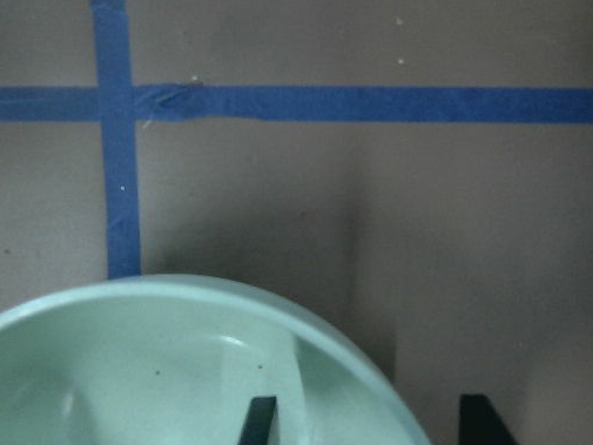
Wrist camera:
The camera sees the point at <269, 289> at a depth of seventeen centimetres.
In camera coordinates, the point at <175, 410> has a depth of seventeen centimetres.
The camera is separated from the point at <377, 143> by sixteen centimetres.
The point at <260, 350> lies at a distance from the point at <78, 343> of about five centimetres.
